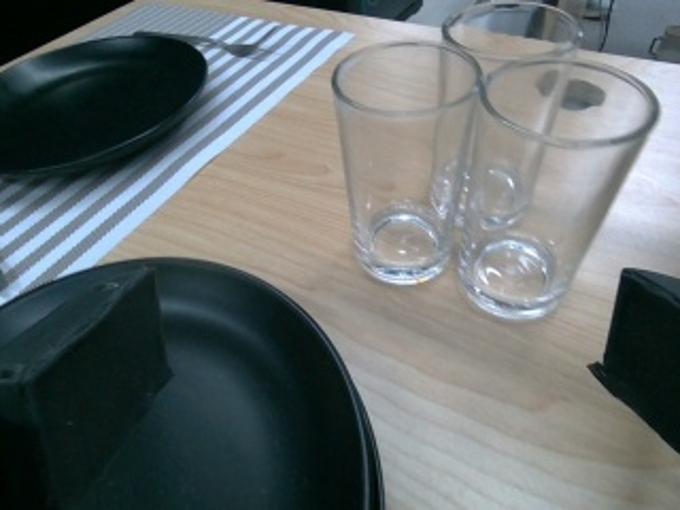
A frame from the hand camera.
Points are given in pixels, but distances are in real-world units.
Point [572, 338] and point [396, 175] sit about 5 inches from each other.
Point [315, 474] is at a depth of 7 inches.
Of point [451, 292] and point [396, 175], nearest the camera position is point [396, 175].
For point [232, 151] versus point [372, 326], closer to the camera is point [372, 326].
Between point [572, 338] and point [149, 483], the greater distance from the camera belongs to point [572, 338].
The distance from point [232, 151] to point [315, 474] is 10 inches.
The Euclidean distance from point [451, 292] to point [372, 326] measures 2 inches.
